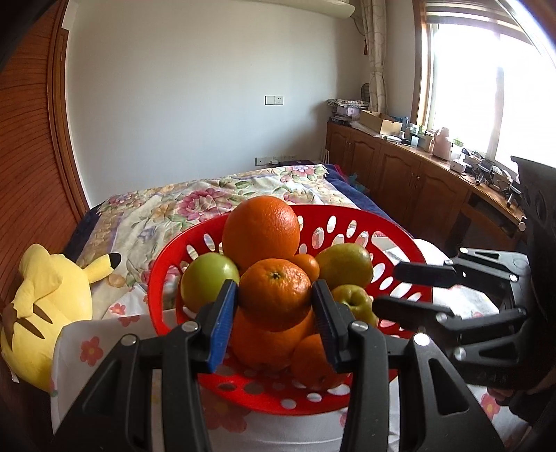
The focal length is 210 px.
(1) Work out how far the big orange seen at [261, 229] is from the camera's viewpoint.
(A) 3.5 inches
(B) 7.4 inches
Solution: B
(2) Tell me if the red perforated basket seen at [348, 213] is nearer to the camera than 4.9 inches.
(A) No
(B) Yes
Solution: A
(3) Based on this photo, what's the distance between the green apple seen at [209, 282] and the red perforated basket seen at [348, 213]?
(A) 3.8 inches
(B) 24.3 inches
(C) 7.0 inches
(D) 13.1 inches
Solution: C
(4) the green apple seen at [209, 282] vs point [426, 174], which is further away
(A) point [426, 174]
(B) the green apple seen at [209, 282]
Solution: A
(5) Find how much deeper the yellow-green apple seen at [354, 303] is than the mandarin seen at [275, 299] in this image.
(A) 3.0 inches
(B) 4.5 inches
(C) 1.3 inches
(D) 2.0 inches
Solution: D
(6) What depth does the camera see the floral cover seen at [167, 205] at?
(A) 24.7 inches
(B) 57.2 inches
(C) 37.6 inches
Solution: C
